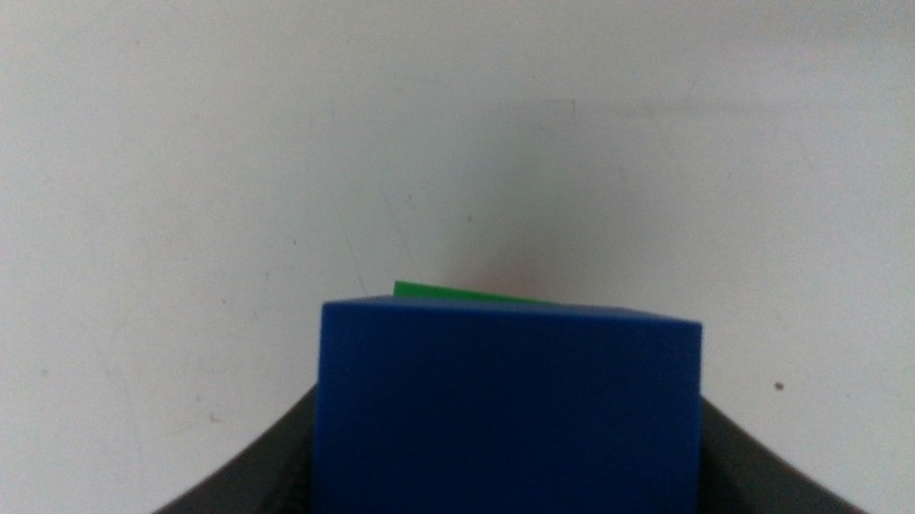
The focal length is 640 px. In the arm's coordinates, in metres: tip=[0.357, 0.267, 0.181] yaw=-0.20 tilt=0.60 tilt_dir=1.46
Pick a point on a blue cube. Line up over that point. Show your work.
Blue cube: at (506, 407)
Spot straight below the gripper: (488, 434)
Error right in the picture ≈ 0.003 m
Error up in the picture ≈ 0.004 m
Picture right, in the arm's axes = (cos(yaw), sin(yaw)) = (cos(-0.20), sin(-0.20)) = (0.980, -0.199)
Picture up, in the arm's axes = (-sin(yaw), cos(yaw)) = (0.199, 0.980)
Move = error right * picture right + error up * picture up = 0.003 * (0.980, -0.199) + 0.004 * (0.199, 0.980) = (0.004, 0.003) m
New position = tip + move = (0.357, 0.267) + (0.004, 0.003) = (0.361, 0.270) m
Length of the move = sqrt(0.004^2 + 0.003^2) = 0.005 m
Already lined up (within 0.02 m)? 0.005 < 0.02, so yes
